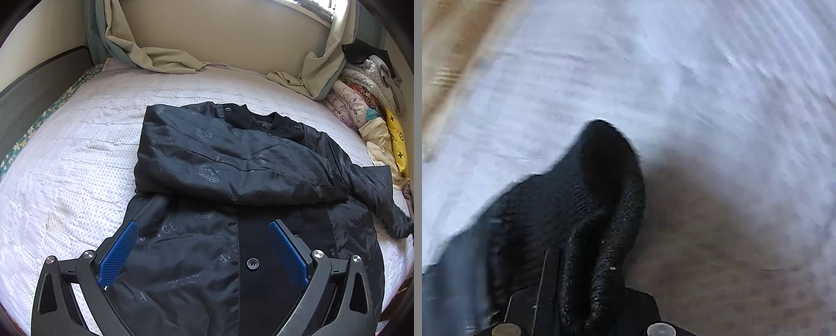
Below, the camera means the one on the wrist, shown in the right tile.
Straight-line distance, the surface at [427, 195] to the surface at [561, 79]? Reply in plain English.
My estimate is 15.9 centimeters.
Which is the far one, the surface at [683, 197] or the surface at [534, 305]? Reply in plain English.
The surface at [683, 197] is further away.
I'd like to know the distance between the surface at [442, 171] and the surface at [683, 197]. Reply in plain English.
Around 21.2 centimeters, point to point.
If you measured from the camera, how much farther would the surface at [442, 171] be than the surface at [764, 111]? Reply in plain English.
About 12.7 centimeters.
